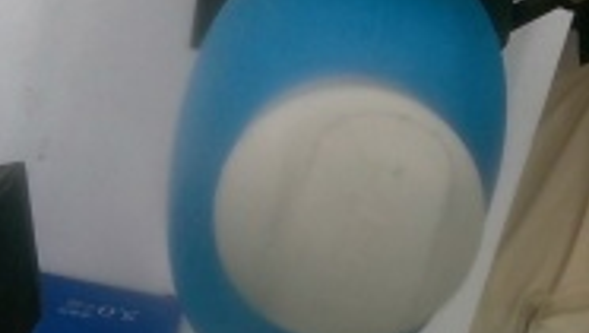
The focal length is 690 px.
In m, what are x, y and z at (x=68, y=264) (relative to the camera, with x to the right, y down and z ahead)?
(-0.109, 0.047, 0.327)

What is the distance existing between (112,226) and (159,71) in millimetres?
77

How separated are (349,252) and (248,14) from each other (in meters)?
0.047

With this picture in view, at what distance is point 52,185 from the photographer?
1.042 feet

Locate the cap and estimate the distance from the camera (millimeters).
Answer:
[346,226], 96 millimeters

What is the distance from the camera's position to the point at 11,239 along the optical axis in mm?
88

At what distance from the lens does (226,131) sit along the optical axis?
4.12 inches

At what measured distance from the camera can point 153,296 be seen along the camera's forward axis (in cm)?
33.0

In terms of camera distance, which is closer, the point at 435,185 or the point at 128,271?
the point at 435,185

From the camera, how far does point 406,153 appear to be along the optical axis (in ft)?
0.310

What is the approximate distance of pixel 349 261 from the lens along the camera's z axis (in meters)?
0.096

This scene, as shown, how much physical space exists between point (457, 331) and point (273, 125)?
0.286 meters

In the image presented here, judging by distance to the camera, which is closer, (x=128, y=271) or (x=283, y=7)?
(x=283, y=7)

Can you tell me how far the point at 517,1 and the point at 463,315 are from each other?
8.76 inches

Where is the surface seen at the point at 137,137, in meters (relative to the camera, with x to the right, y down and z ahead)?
(-0.073, -0.013, 0.315)

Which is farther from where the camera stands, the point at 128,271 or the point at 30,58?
the point at 128,271

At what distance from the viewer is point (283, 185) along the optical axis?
0.313 feet

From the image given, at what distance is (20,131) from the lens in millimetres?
311
